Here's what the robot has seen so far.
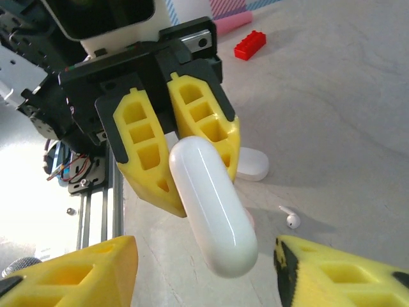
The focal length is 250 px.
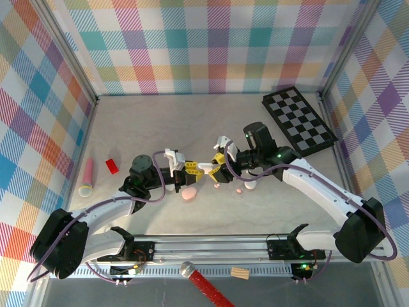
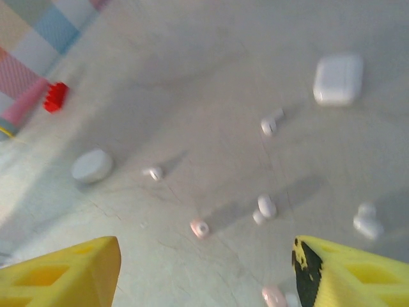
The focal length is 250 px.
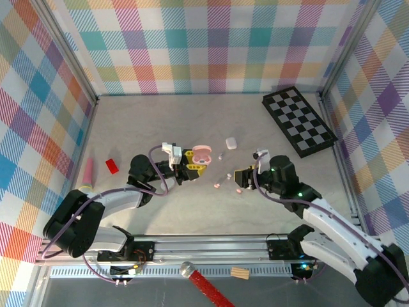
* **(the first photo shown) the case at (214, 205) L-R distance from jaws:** Right by 3 millimeters
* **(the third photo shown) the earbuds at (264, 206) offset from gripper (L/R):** Right by 57 millimeters
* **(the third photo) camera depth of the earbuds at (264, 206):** 236 millimeters
